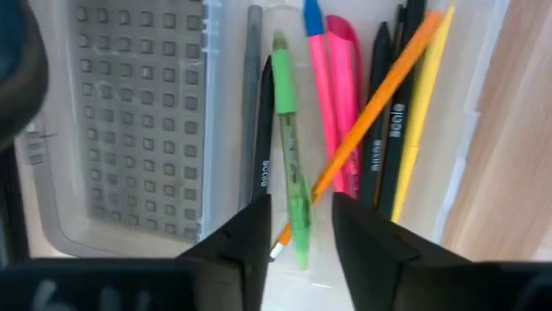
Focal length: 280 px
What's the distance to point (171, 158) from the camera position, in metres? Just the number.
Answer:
0.204
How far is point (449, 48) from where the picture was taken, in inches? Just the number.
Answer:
6.0
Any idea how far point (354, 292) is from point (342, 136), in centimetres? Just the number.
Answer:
9.7
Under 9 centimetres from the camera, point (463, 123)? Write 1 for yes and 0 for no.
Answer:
0
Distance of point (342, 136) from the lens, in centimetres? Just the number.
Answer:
16.4
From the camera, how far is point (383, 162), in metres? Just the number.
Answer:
0.162
